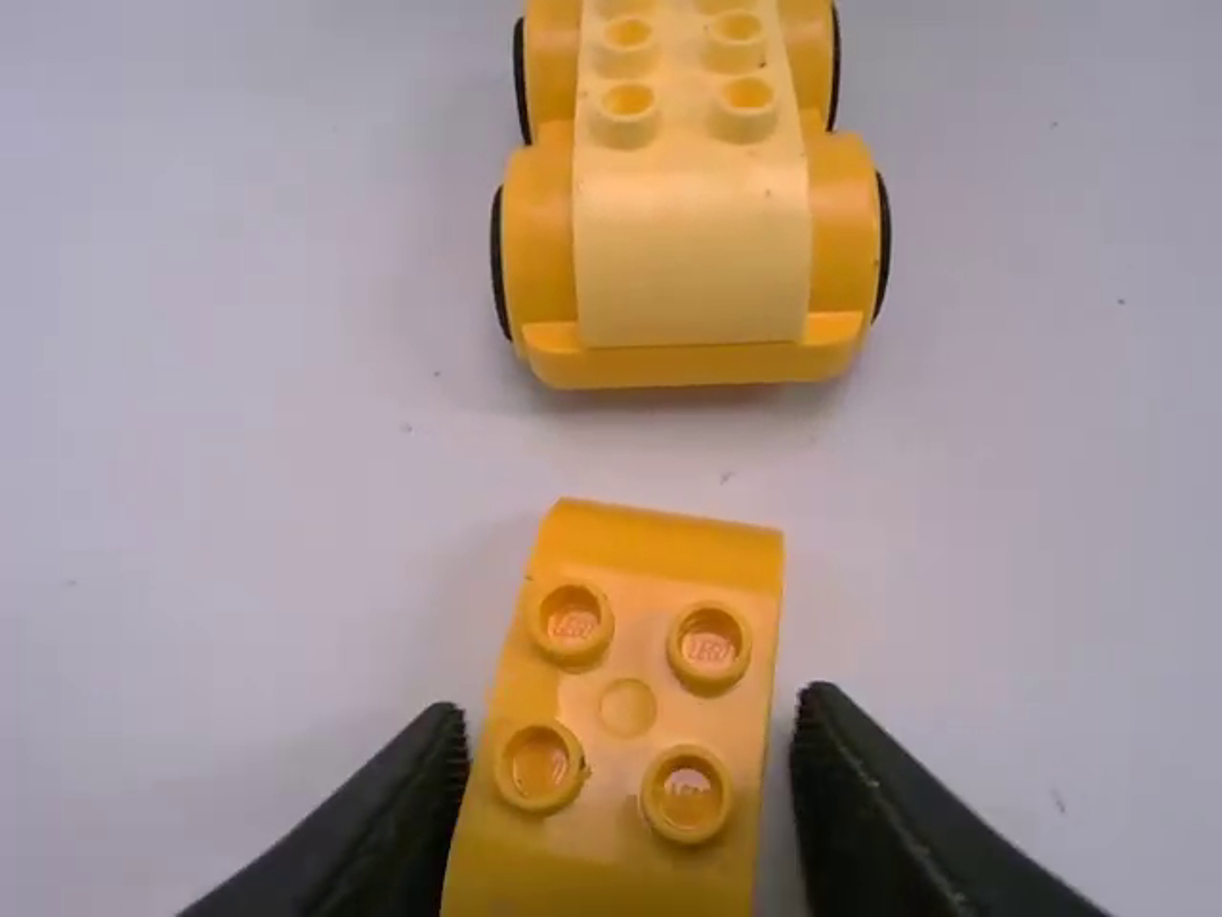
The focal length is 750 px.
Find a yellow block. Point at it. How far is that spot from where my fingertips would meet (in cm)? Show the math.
Where the fingertips would meet: pixel (631, 736), depth ≈ 9.5 cm
Yellow block: pixel (629, 709), depth ≈ 8.5 cm
Ahead = object depth − fingertip depth = 8.5 − 9.5 = -1.0 cm
Right of the fingertips ≈ 0.0 cm
Down from the fingertips ≈ -0.7 cm
Straight-line distance = √(ahead² + right² + down²) = √((-1.0)² + 0.0² + (-0.7)²) = 1.2 cm
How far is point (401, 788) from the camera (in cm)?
6.9
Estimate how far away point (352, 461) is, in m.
0.126
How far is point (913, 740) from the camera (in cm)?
10.0
